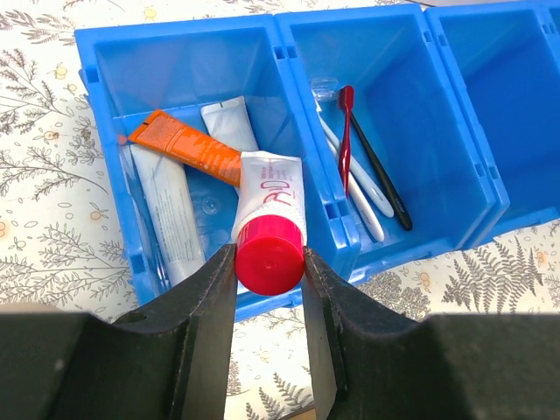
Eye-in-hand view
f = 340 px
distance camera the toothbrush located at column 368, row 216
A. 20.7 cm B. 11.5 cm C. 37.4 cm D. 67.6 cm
C
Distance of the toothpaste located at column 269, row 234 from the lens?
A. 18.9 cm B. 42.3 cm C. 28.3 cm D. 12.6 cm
D
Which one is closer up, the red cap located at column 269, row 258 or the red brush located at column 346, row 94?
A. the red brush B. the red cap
B
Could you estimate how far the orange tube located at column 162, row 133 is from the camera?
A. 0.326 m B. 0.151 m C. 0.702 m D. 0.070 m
A
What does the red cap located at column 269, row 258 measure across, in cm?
2.5 cm
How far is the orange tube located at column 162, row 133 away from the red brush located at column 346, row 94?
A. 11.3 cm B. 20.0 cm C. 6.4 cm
B
